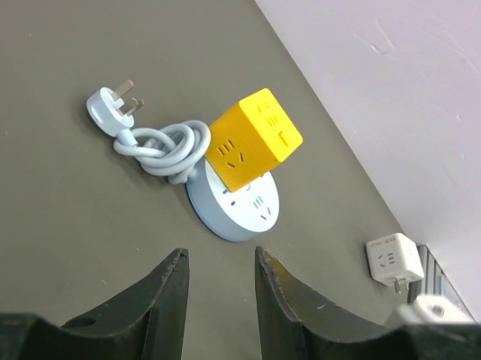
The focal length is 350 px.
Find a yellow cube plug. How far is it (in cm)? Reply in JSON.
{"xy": [255, 139], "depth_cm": 28.3}
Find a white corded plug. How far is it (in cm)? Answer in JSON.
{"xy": [109, 106], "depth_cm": 26.8}
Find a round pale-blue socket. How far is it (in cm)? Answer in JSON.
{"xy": [235, 205], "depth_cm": 32.1}
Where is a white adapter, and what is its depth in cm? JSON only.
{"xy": [394, 256], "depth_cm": 50.1}
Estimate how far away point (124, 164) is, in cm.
29.0
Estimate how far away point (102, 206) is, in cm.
26.1
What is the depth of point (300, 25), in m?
0.651
